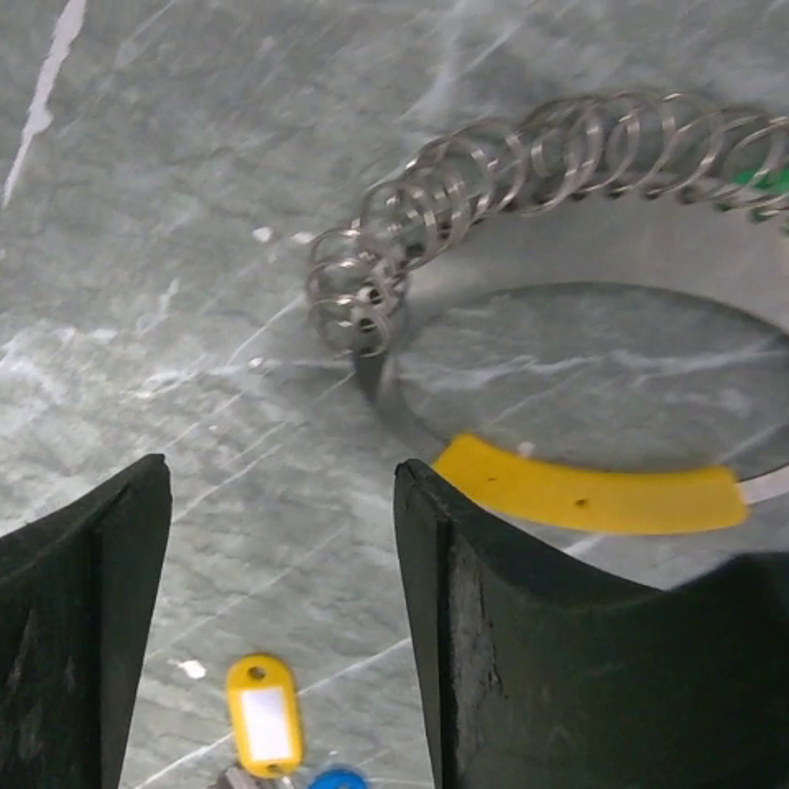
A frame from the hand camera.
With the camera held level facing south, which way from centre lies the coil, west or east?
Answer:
West
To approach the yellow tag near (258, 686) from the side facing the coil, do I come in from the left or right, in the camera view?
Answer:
Right
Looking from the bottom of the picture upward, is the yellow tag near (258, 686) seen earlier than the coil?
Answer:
Yes
